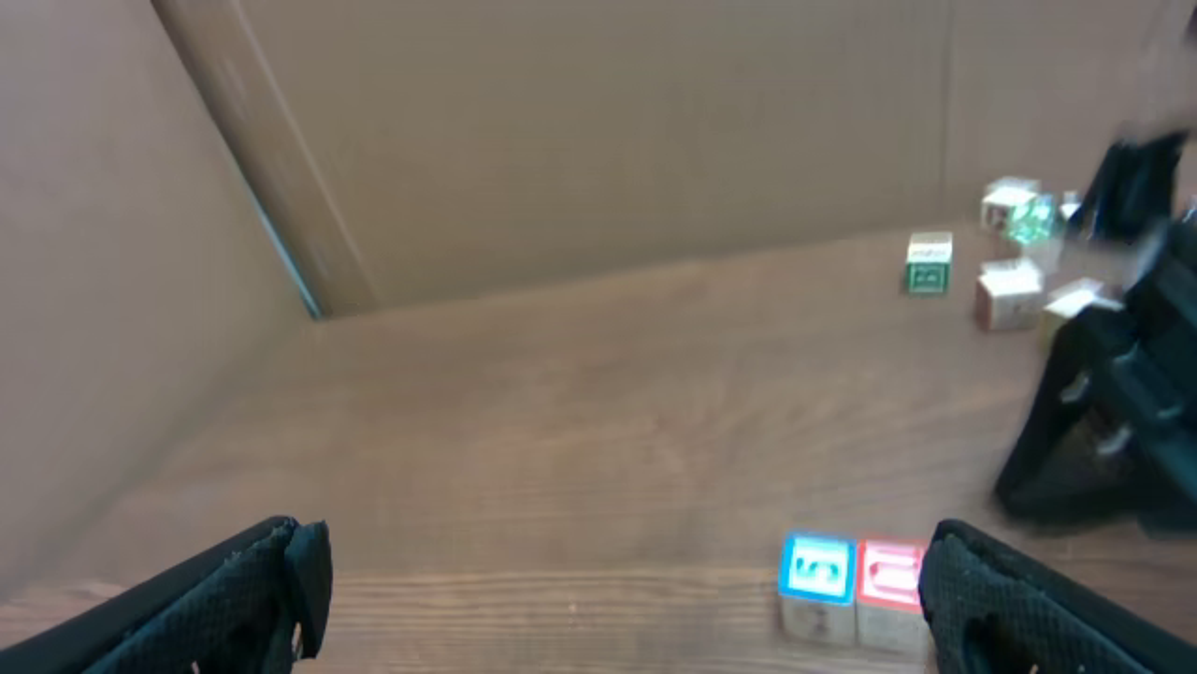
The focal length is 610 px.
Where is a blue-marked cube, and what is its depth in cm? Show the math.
Location: (816, 573)
Edge pixels: (778, 589), (853, 589)
Span in the image = 853 - 778 = 75 px
Actual span ~ 3.0 cm
Distance from the camera = focal length * actual span / span in the image = 610 * 3.0 / 75 = 24.4 cm
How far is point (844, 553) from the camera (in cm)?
26.9
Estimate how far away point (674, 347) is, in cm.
50.5
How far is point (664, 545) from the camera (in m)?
0.334
